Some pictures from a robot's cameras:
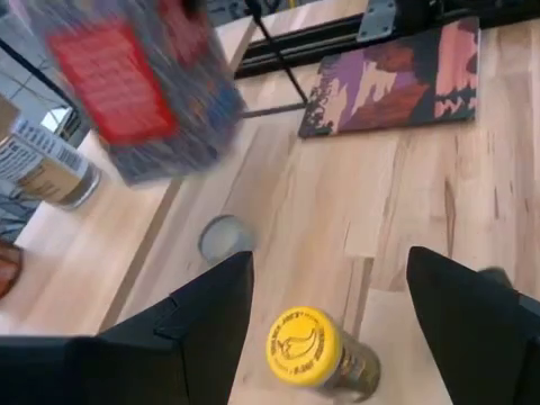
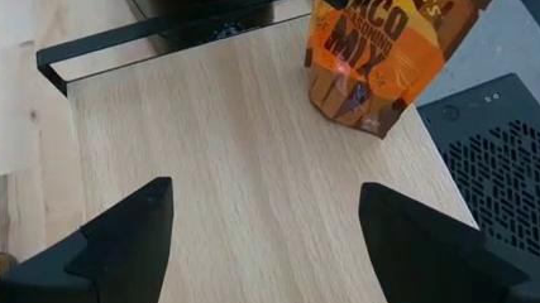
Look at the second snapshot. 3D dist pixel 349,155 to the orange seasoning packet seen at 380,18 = 8.2 centimetres
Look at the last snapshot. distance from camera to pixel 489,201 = 55.1 centimetres
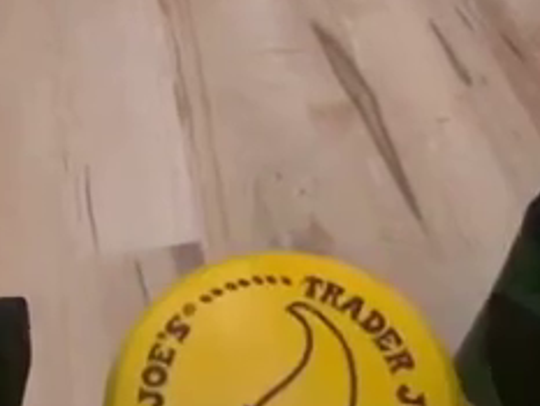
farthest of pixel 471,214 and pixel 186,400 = pixel 471,214
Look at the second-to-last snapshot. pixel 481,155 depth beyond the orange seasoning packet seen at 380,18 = 39.6 centimetres
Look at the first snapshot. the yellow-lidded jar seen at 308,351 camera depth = 21.9 centimetres
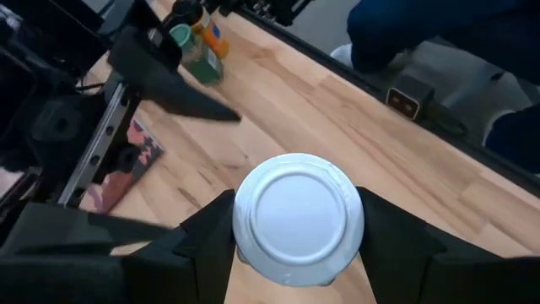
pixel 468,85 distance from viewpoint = 97.6 centimetres
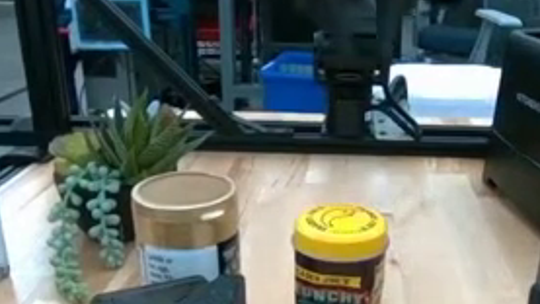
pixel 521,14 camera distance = 342.5 centimetres
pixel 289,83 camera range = 219.7 centimetres
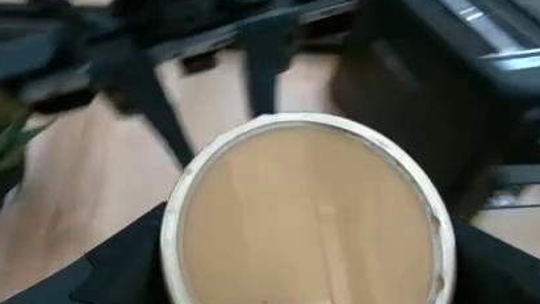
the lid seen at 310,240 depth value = 8.7 centimetres
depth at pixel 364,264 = 8.5 centimetres
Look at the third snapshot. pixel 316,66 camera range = 28.3 centimetres
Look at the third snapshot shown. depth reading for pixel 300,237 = 24.0 centimetres
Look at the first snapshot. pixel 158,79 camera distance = 12.4 centimetres
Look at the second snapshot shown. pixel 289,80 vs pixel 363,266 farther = pixel 289,80
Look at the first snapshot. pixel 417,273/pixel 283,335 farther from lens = pixel 283,335
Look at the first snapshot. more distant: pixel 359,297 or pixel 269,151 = pixel 269,151
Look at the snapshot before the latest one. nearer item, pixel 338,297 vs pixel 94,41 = pixel 338,297
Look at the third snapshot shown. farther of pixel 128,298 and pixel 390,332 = pixel 128,298
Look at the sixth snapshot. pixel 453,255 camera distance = 8.4 centimetres
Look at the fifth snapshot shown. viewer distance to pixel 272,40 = 332.5 centimetres
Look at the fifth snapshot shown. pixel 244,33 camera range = 334.2 centimetres
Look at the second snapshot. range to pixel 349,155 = 23.2 centimetres
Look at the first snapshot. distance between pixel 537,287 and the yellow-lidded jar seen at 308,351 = 19.1 centimetres
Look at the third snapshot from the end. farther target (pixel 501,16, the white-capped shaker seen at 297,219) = pixel 501,16
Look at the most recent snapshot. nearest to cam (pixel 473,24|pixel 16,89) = pixel 16,89
